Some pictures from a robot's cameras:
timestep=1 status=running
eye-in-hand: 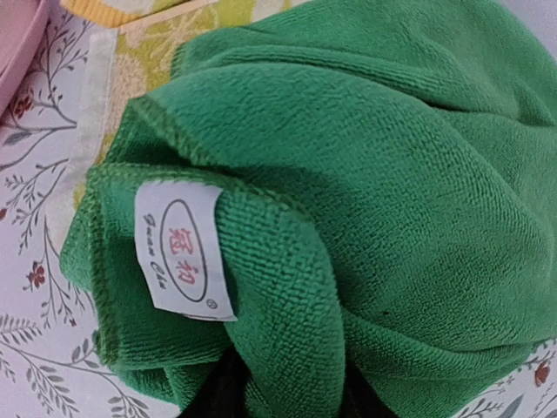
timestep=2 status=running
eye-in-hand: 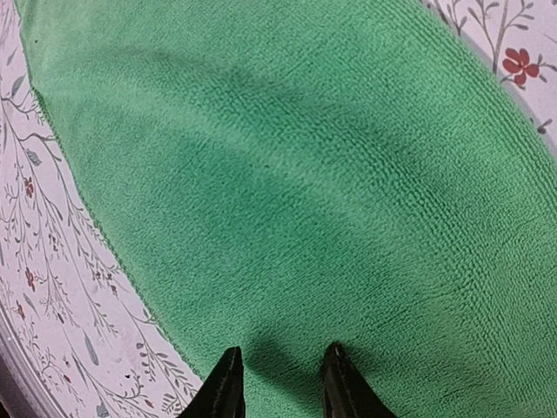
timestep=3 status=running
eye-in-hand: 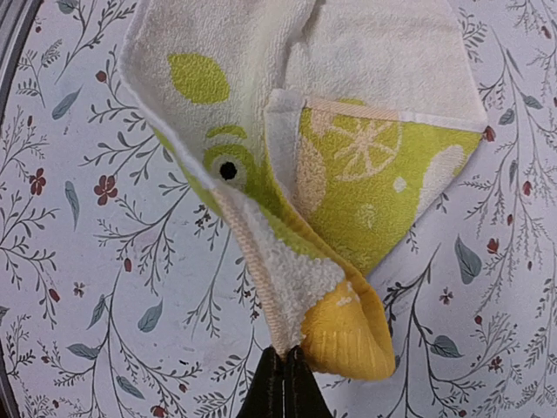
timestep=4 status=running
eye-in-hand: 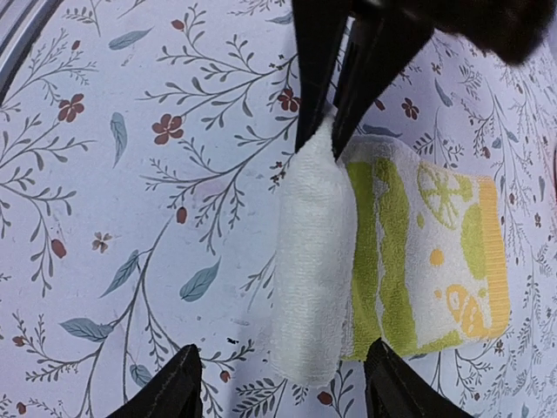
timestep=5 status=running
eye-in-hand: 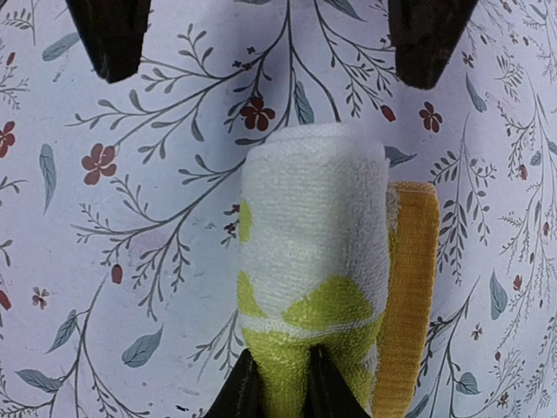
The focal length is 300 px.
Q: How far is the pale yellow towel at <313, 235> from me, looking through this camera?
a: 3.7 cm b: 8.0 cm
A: b: 8.0 cm
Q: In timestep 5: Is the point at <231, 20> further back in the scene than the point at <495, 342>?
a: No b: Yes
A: a: No
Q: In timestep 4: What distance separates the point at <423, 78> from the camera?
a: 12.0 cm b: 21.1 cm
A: b: 21.1 cm
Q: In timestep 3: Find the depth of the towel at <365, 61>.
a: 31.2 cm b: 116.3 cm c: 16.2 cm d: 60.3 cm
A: c: 16.2 cm
